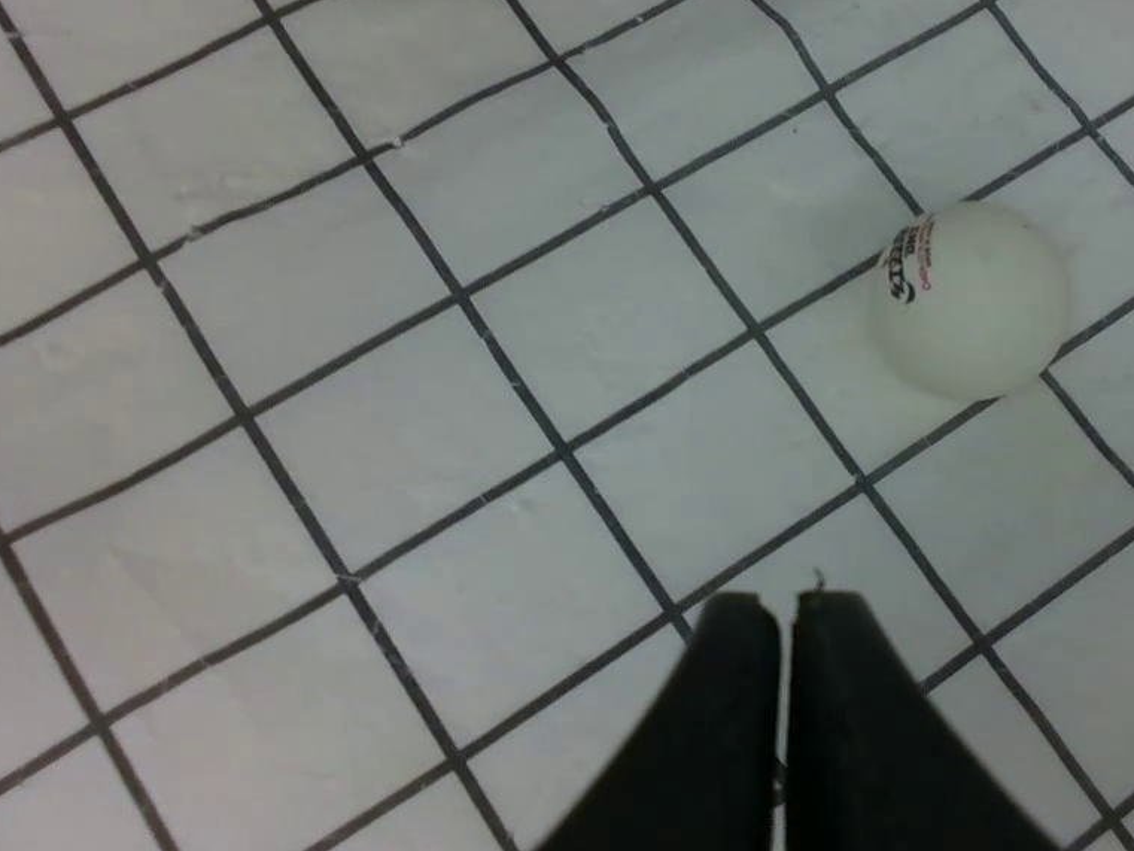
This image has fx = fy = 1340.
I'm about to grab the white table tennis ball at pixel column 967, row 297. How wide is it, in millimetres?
~38 mm.
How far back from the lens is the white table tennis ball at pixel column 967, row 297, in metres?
~0.255 m.
